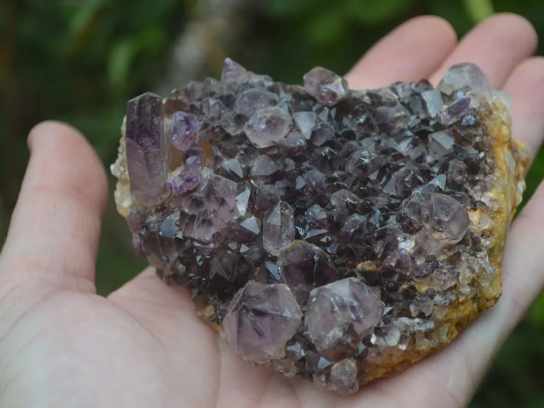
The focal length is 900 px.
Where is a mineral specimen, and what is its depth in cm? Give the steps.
Pixel: (325, 212)
Edges: (115, 193), (504, 232)
Size in pixels = √((504 - 115)² + (232 - 193)²) = 391 px
Actual size ≈ 10.8 cm
Depth = focal length · actual size / size in pixels = 900 · 10.8 / 391 = 24.9 cm
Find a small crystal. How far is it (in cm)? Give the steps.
Pixel: (146, 148)
Edges: (144, 94), (149, 204)
Size in pixels = √((149 - 144)² + (204 - 94)²) = 110 px
Actual size ≈ 3.1 cm
Depth = focal length · actual size / size in pixels = 900 · 3.1 / 110 = 25.4 cm
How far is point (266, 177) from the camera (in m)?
0.251
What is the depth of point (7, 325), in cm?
23.2
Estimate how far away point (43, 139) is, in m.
0.271
